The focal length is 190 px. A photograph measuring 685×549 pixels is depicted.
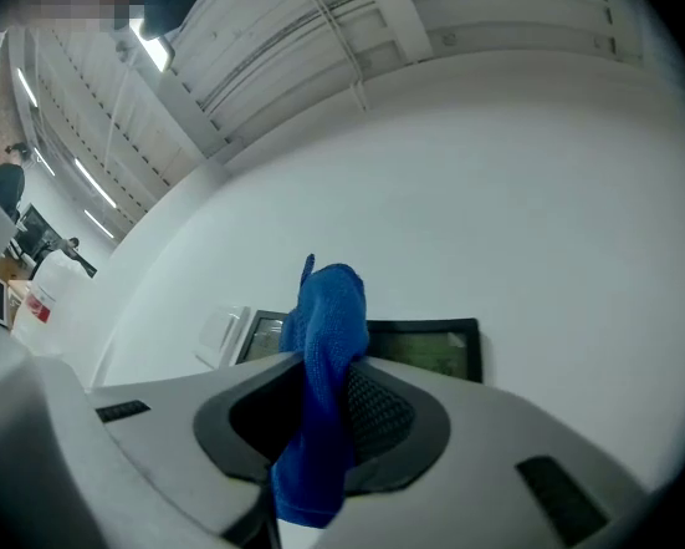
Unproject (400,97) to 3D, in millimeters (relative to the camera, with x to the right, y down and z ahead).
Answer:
(296, -831, 666)

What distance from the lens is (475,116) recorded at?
302 mm

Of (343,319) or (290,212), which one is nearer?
(343,319)

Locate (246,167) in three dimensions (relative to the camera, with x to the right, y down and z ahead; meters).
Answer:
(-0.673, -0.757, 1.111)

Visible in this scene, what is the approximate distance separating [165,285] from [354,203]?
658 millimetres

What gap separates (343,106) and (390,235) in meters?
1.073

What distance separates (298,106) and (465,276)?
1716 millimetres

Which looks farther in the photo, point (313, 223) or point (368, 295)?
point (313, 223)

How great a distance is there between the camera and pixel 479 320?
119 millimetres

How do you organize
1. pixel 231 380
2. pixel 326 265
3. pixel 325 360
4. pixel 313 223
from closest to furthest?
pixel 231 380
pixel 325 360
pixel 326 265
pixel 313 223

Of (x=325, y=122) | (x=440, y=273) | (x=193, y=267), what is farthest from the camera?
(x=325, y=122)

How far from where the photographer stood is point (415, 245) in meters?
0.183

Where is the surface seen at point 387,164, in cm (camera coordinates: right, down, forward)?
(8.5, -19.9, 30.9)

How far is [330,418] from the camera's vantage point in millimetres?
88

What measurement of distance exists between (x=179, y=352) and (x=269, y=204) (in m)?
0.380

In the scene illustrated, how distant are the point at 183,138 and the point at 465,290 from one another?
2.187m

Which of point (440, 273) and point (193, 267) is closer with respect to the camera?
point (440, 273)

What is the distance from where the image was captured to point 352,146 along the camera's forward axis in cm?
44.9

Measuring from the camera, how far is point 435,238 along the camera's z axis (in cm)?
17.7

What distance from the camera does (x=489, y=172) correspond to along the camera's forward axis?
194 mm

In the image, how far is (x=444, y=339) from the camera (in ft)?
0.376

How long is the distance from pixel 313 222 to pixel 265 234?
0.379 feet

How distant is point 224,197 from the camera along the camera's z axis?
2.713ft
